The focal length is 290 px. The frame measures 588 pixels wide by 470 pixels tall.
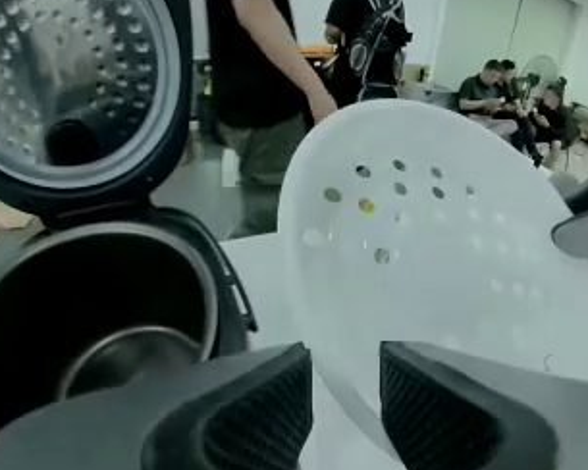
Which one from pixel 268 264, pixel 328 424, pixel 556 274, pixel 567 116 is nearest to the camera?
pixel 556 274

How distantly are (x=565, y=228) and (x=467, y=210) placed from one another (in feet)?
0.228

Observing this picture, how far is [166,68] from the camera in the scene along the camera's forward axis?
226 millimetres

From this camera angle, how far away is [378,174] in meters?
0.151

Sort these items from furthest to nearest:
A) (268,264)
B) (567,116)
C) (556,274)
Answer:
1. (567,116)
2. (268,264)
3. (556,274)

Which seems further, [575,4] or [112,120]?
[575,4]

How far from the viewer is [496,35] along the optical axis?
2839 mm

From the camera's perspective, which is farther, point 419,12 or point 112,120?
point 419,12

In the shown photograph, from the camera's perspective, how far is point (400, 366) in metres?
0.086

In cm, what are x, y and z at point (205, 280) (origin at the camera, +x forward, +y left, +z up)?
(22.7, 6.9, -3.5)

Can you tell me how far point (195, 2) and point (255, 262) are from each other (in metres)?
2.847

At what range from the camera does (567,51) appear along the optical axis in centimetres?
321.2

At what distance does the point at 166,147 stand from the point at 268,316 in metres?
0.266

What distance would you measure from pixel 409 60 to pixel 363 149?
3.475 m

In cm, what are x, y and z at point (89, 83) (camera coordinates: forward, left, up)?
(21.8, 18.6, 12.7)

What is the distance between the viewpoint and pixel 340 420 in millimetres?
307

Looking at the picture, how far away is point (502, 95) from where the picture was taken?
8.002ft

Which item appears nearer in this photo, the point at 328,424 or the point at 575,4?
the point at 328,424

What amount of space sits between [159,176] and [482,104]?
10.483 ft

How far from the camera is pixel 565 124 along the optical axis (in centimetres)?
224.6

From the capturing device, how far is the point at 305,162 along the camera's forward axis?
13.1 cm

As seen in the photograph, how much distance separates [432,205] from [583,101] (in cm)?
715.6

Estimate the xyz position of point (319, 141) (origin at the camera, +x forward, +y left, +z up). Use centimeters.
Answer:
(13.3, -1.1, 4.4)
